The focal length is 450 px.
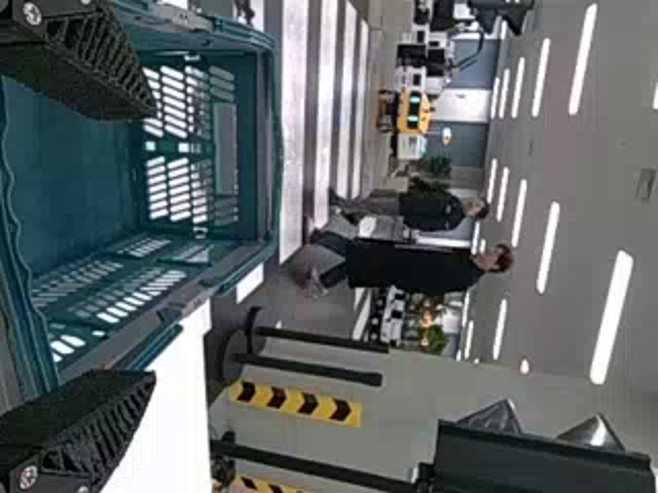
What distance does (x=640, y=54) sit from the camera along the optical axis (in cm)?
393.4

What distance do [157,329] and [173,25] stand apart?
0.622ft

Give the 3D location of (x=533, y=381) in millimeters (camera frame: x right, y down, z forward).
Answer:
(1324, 874, 2902)

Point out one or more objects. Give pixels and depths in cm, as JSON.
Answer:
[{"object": "teal-looking crate", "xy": [75, 171], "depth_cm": 38.6}]

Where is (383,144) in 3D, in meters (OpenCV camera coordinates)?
(0.958, -1.800, 7.890)

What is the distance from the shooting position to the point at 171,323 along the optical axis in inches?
11.38

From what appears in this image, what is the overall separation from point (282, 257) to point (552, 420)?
203.1cm

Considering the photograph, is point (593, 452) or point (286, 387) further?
point (286, 387)

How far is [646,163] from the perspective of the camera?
358.9cm

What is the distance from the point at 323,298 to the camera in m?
4.922

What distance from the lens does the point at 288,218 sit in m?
3.424

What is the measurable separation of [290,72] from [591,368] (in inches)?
149.48

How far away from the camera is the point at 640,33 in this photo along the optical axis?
3980 mm

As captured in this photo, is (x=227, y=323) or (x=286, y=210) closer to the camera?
(x=227, y=323)

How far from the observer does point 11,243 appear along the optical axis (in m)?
0.165

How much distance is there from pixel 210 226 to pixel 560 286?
577.0 centimetres

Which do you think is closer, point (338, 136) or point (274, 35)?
point (274, 35)

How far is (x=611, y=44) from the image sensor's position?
4.640m
